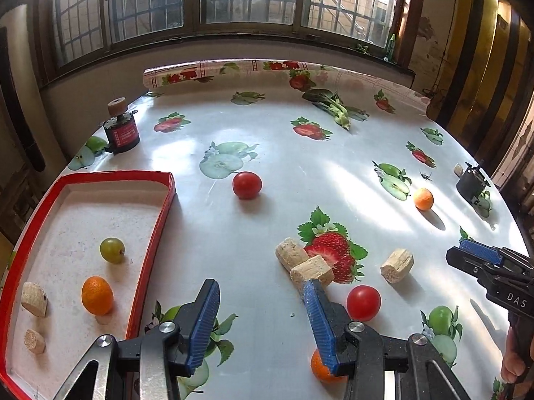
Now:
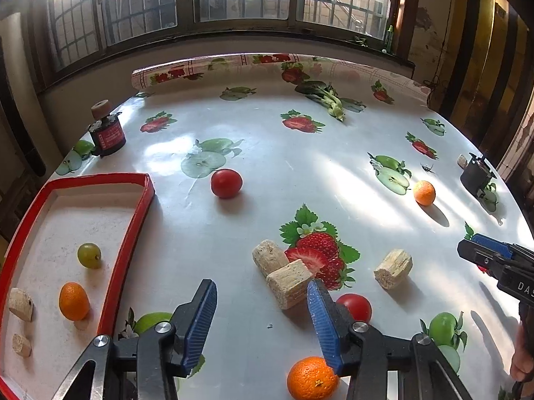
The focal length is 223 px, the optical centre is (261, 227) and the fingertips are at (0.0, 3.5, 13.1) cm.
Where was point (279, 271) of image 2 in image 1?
[302, 265]
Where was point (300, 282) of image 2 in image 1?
[321, 274]
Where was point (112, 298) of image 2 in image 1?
[141, 292]
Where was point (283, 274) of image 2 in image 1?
[306, 267]
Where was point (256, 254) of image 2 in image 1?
[280, 250]
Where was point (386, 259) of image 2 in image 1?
[391, 256]
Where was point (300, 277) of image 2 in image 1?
[321, 270]
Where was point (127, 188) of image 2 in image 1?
[147, 186]
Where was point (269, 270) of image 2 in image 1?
[293, 264]
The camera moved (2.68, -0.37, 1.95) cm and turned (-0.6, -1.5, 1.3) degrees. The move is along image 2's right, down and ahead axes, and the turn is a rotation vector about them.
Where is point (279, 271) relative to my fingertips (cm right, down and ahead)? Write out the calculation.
Match in image 1: (302, 265)
Lens distortion: small
Without the rotation = (302, 265) rotated by (0.6, 1.5, -1.3) degrees = (309, 262)
Parallax in x = 309 - 279 = 30 px
Pixels from centre = 309 - 261 = 48 px
Depth = (focal length * move right - pixels from centre * move ahead) / parallax = (223 * 2.68 - 48 * 1.95) / 30 = (597.64 - 93.6) / 30 = 504.04 / 30 = 16.8 cm
Right of the camera = (x - centre x) * depth / focal length = (279 - 261) * 16.8 / 223 = 1.4 cm
Down from the camera = (y - centre y) * depth / focal length = (271 - 227) * 16.8 / 223 = 3.3 cm
From the fingertips = (right, down, depth) - fingertips = (1.4, 3.3, 16.8) - (0.0, 3.5, 13.1) = (1.4, -0.2, 3.7) cm
Would the fingertips close on that exact spot? no
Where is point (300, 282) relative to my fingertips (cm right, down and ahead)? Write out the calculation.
Match in image 1: (321, 274)
Lens distortion: small
Without the rotation = (321, 274) rotated by (0.6, 1.5, -1.3) degrees = (328, 270)
Parallax in x = 328 - 300 = 28 px
Pixels from centre = 328 - 261 = 67 px
Depth = (focal length * move right - pixels from centre * move ahead) / parallax = (223 * 2.68 - 67 * 1.95) / 28 = (597.64 - 130.65) / 28 = 466.99 / 28 = 16.7 cm
Right of the camera: about 3.0 cm
Down from the camera: about 4.3 cm
From the fingertips = (right, down, depth) - fingertips = (3.0, 4.3, 16.7) - (0.0, 3.5, 13.1) = (3.0, 0.8, 3.6) cm
Would the fingertips close on that exact spot? no
